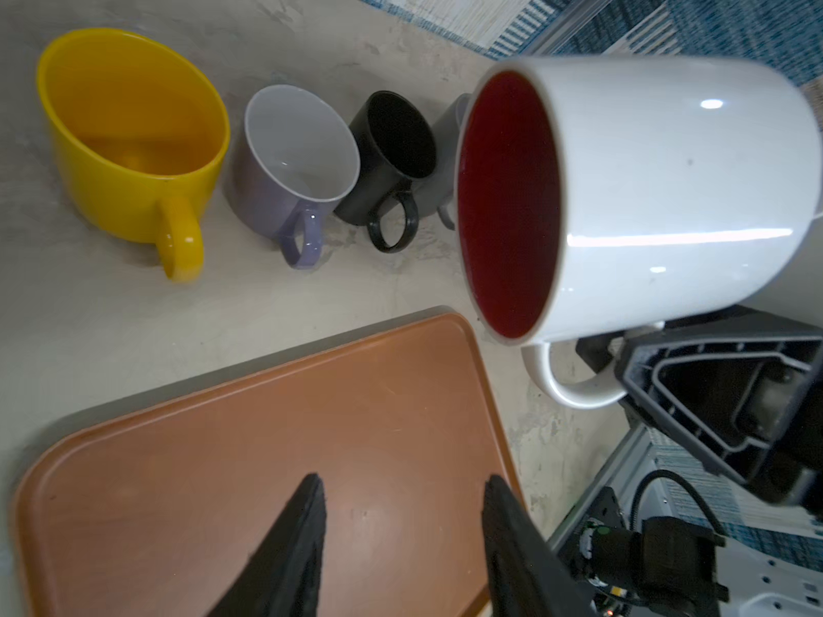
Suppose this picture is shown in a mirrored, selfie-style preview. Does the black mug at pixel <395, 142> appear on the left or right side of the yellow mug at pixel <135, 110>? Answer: left
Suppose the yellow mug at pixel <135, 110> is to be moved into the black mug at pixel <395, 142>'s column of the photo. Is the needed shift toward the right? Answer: yes
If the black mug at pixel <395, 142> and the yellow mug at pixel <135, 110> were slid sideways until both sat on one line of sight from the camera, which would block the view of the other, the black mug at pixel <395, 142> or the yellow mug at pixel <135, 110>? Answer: the yellow mug
